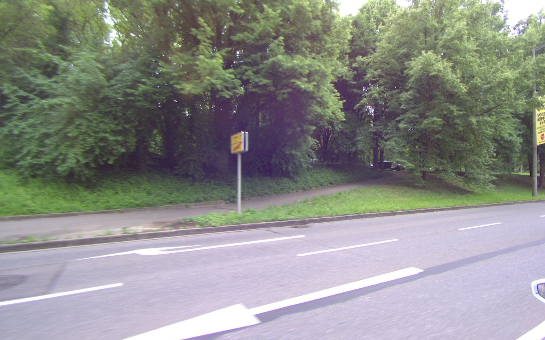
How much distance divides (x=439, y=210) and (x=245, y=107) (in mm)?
10257

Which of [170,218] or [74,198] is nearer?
[170,218]

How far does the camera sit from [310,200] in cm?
1261

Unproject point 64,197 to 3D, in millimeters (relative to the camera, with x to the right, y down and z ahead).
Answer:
(-7507, 888, 9978)

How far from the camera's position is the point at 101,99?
1085cm

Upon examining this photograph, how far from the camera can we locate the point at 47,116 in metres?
11.3

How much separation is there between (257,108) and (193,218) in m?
9.42

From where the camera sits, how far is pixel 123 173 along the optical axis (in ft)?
42.3

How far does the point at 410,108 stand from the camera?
17.8 meters

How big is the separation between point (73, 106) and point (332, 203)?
1056 cm

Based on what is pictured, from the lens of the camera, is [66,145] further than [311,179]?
No

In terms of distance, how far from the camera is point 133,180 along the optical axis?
488 inches

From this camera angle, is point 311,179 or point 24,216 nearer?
point 24,216

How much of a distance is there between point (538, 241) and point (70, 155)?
13.4 meters

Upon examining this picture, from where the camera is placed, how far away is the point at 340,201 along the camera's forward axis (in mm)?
12578

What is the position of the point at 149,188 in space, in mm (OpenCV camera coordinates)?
(-5408, 689, 12091)

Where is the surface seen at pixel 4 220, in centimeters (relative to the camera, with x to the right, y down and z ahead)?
(-736, 125, 762)

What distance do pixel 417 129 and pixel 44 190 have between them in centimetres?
2265

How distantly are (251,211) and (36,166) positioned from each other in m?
8.59

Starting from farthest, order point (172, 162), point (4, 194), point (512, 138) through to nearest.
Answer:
1. point (512, 138)
2. point (172, 162)
3. point (4, 194)

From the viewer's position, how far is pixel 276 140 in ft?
55.5

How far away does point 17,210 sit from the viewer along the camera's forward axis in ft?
27.9

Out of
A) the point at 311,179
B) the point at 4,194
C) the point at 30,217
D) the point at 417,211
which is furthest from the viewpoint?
the point at 311,179
